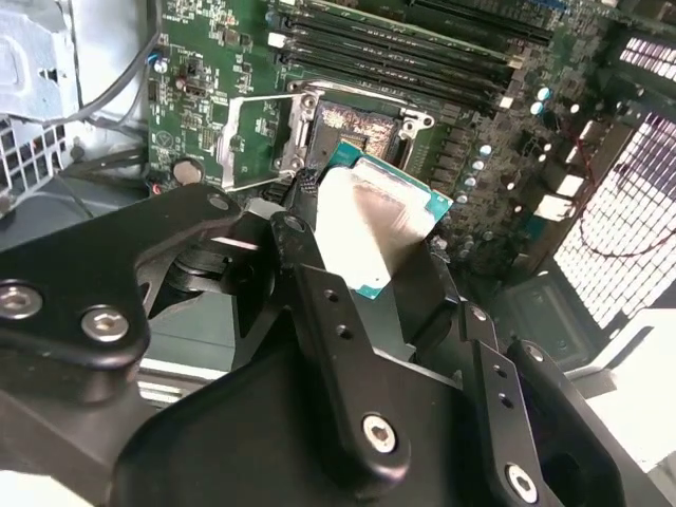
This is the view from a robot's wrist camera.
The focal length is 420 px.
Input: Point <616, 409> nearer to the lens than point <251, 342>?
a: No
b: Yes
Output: a
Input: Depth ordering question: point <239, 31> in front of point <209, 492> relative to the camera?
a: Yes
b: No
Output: b
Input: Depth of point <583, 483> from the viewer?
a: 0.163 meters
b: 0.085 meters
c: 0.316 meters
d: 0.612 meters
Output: b
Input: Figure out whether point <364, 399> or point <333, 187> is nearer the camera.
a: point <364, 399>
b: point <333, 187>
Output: a
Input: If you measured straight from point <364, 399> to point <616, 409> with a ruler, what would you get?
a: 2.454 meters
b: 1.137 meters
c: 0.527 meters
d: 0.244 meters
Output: d
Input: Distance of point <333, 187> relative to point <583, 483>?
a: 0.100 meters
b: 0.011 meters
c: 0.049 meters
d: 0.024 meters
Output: a
